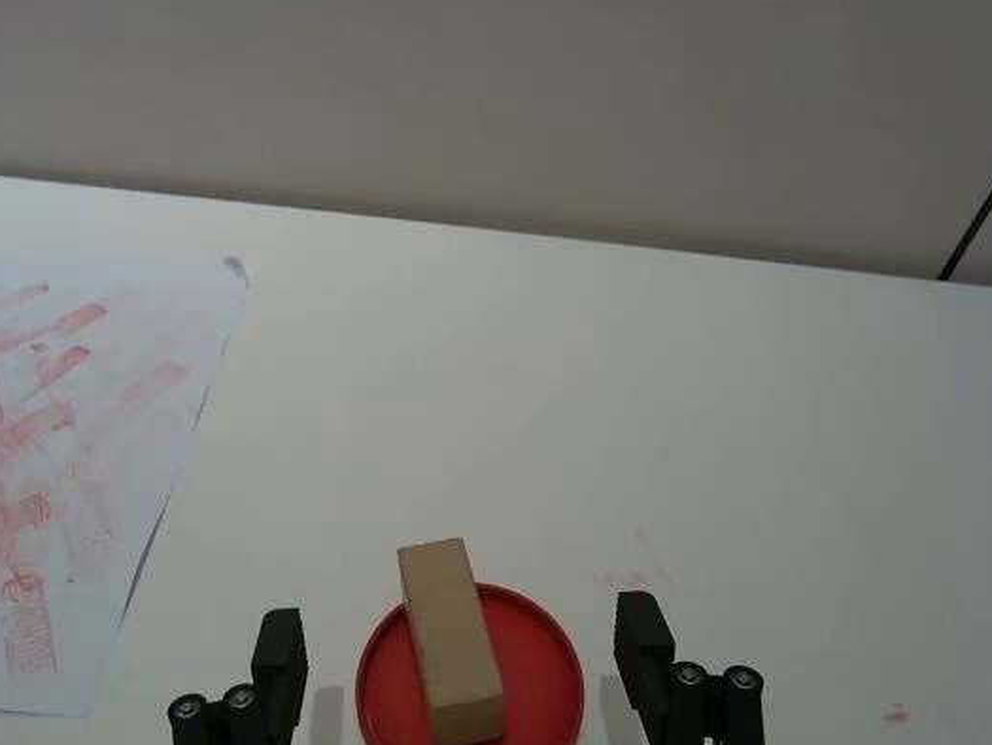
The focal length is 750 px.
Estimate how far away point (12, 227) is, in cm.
34.6
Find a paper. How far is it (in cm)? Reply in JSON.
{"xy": [10, 452], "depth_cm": 27.4}
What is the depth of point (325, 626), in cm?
23.7
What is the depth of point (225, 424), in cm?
28.3
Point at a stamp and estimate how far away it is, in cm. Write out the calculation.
Pixel: (452, 640)
Edges: (416, 651), (488, 637)
Size in the image = sqrt((488 - 416)**2 + (651 - 637)**2) = 73 px
True size ~ 1.9 cm
Depth = focal length * true size / size in the image = 750 * 1.9 / 73 = 19.5 cm
